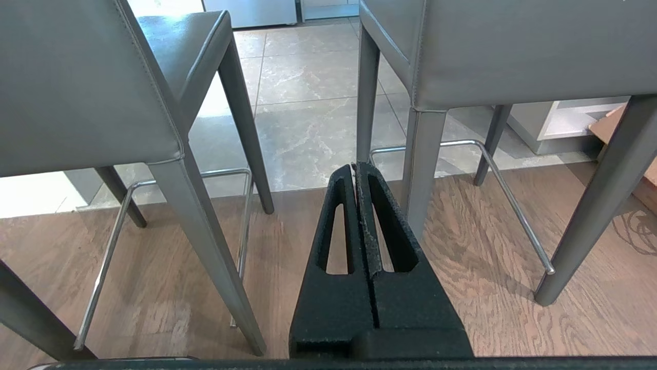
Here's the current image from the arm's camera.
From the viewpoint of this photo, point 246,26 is 226 cm away.
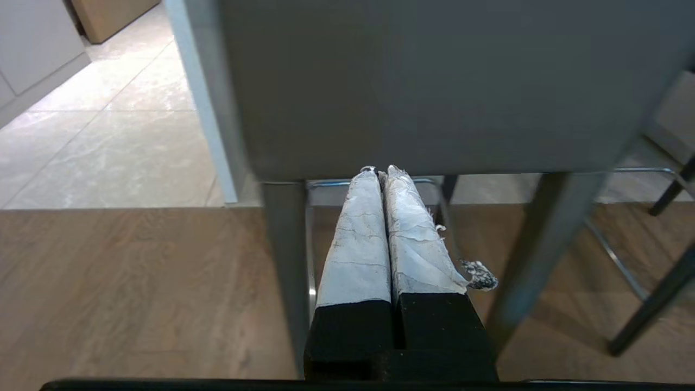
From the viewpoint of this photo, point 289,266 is 43 cm away.
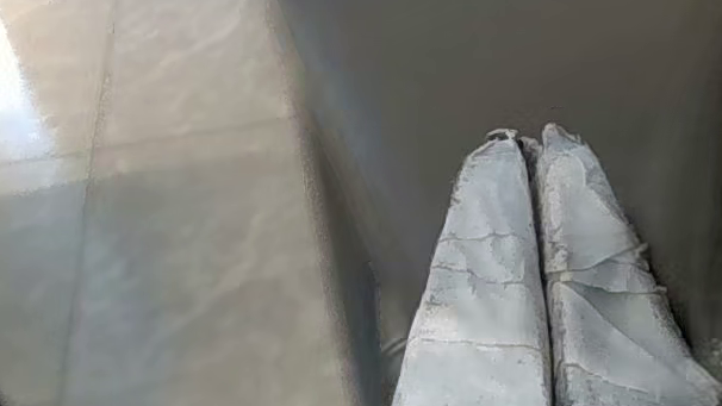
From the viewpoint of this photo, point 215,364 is 94 cm away.
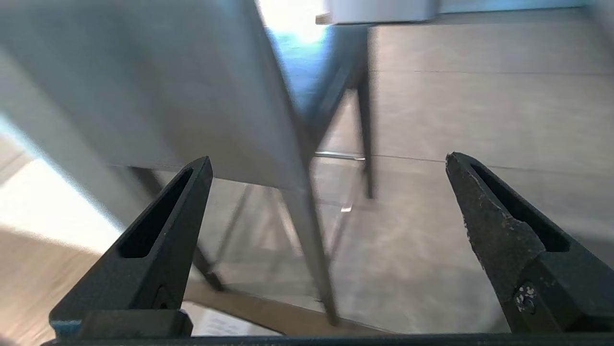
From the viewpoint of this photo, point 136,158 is 48 cm away.
